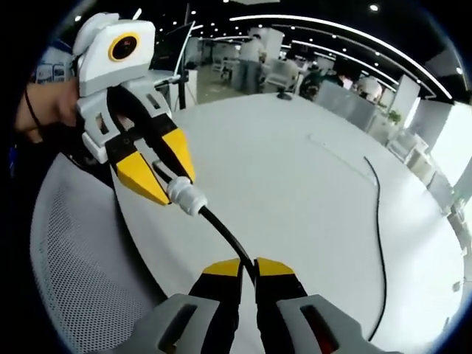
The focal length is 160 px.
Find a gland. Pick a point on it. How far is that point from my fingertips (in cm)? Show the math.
Where the fingertips would meet: pixel (247, 254), depth ≈ 12.5 cm
Gland: pixel (185, 196), depth ≈ 10.5 cm
Ahead = object depth - fingertip depth = 10.5 - 12.5 = -2.0 cm
Right of the fingertips ≈ -4.5 cm
Down from the fingertips ≈ -5.3 cm
Distance = sqrt(ahead^2 + right^2 + down^2) = sqrt((-2.0)^2 + (-4.5)^2 + (-5.3)^2) = 7.2 cm
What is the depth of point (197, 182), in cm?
31.0
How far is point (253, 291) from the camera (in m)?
0.183
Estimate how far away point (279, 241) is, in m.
0.242
